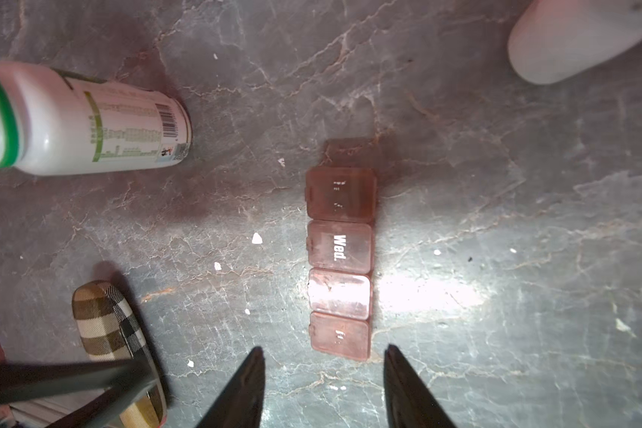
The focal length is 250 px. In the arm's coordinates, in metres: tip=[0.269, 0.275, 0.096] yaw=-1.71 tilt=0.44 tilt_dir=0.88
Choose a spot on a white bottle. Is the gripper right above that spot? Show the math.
White bottle: pixel (49, 122)
Where the gripper would land: (356, 284)
Error right in the image ≈ -0.143 m
Error up in the image ≈ 0.084 m
Image right, in the arm's axes = (cos(yaw), sin(yaw)) = (cos(-1.71), sin(-1.71)) = (-0.139, -0.990)
Image up, in the arm's axes = (-sin(yaw), cos(yaw)) = (0.990, -0.139)
Move = error right × image right + error up × image up = -0.143 × (-0.139, -0.990) + 0.084 × (0.990, -0.139) = (0.103, 0.130) m
Target = tip + move = (0.269, 0.275) + (0.103, 0.130) = (0.372, 0.405) m
Length of the move = √(0.103² + 0.130²) = 0.166 m
Lined up (within 0.02 m)? 0.166 ≥ 0.02, so no
